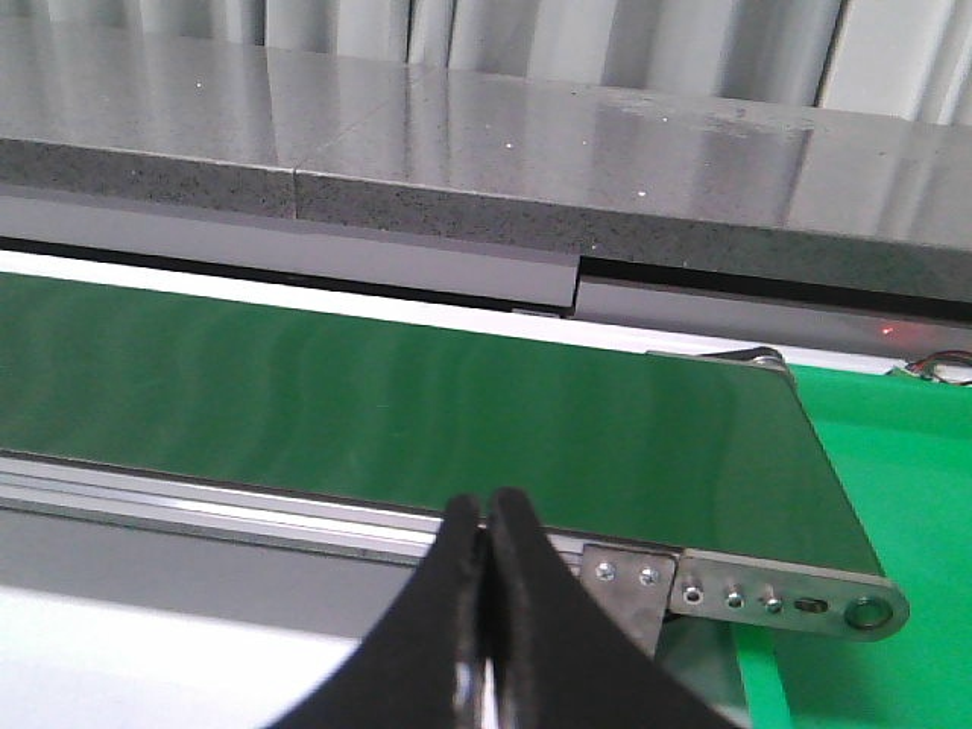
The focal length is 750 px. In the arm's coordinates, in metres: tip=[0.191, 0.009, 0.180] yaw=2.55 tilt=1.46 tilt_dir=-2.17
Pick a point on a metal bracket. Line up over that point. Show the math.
Metal bracket: pixel (629, 583)
Spot straight below the gripper: below the image
Error right in the image ~ 0.056 m
Error up in the image ~ 0.119 m
Image right, in the arm's axes = (cos(yaw), sin(yaw)) = (cos(2.55), sin(2.55)) = (-0.830, 0.558)
Image up, in the arm's axes = (-sin(yaw), cos(yaw)) = (-0.558, -0.830)
Move = error right * image right + error up * image up = 0.056 * (-0.830, 0.558) + 0.119 * (-0.558, -0.830) = (-0.113, -0.068) m
New position = tip + move = (0.191, 0.009) + (-0.113, -0.068) = (0.078, -0.059) m
Distance to move = sqrt((-0.113)**2 + (-0.068)**2) = 0.132 m
Already lined up (within 0.02 m)? 0.132 >= 0.02, so no
